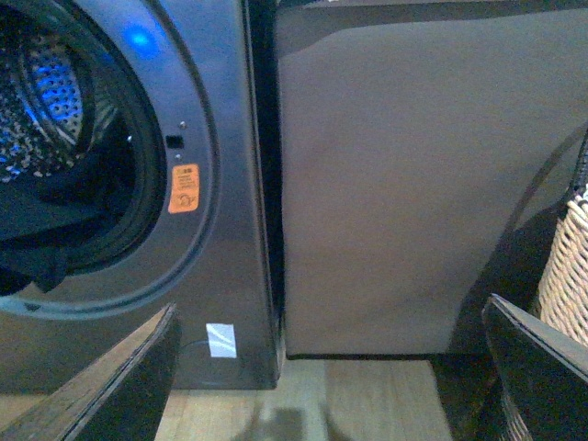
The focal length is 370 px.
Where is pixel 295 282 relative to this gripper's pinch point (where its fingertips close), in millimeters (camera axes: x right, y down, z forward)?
(-7, 51, 370)

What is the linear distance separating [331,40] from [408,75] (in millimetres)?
75

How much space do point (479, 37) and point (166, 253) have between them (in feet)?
1.262

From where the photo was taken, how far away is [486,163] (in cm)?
36.7

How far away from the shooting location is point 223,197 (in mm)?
384

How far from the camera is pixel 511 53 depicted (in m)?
0.313

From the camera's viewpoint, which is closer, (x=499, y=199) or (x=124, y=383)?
(x=124, y=383)

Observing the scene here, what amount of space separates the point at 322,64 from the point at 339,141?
7.3 centimetres

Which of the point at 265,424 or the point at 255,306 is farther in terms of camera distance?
the point at 265,424

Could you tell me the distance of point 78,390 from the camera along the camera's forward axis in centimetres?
6.7

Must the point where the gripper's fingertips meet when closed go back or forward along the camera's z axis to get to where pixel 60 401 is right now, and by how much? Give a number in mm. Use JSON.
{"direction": "back", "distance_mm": 35}

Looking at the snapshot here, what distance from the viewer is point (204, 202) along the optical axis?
0.390m

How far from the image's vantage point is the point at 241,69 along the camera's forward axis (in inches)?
12.30

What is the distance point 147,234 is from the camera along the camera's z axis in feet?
1.405

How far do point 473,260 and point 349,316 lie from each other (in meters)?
0.176

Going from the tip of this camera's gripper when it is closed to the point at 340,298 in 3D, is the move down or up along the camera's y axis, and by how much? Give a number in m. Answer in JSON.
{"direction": "down", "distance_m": 0.074}

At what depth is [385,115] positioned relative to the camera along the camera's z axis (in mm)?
344

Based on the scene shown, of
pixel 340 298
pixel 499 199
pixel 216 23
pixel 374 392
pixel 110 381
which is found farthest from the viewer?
pixel 374 392

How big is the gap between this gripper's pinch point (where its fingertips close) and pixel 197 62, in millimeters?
281

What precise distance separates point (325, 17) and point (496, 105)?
0.575ft

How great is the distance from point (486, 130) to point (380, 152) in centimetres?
10.1

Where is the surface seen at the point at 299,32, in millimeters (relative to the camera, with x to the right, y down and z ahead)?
(4, -166, 313)

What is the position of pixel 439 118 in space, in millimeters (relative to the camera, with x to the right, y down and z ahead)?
(137, -101, 343)

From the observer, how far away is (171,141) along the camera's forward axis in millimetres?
357

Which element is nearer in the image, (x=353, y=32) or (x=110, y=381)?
(x=110, y=381)

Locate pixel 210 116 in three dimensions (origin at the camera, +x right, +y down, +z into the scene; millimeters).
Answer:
(-77, -100, 337)

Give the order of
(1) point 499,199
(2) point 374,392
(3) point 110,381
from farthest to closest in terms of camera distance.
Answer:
(2) point 374,392
(1) point 499,199
(3) point 110,381
